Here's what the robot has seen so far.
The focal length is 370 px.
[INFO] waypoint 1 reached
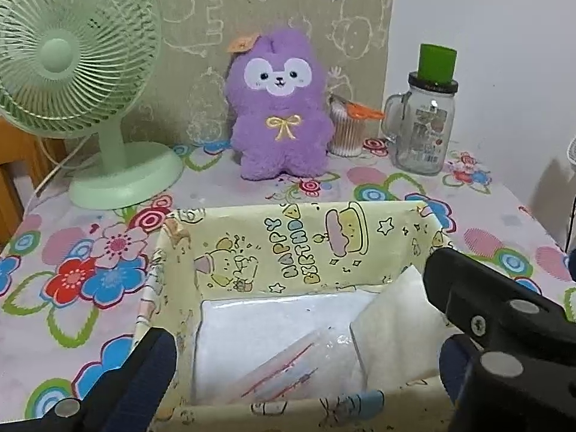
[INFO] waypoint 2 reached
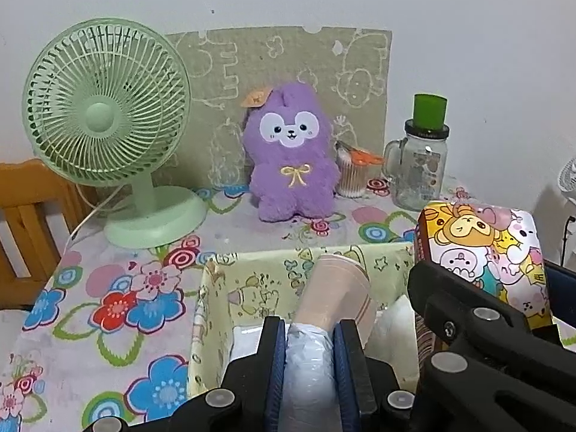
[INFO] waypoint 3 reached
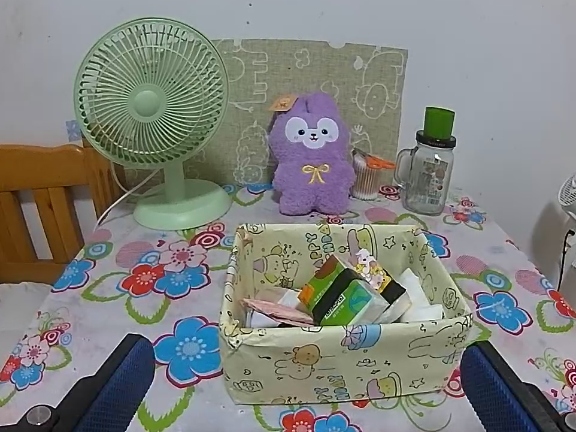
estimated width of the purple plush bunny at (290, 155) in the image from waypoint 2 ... 0.126 metres
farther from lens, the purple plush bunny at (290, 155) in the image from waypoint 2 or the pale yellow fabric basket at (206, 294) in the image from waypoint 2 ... the purple plush bunny
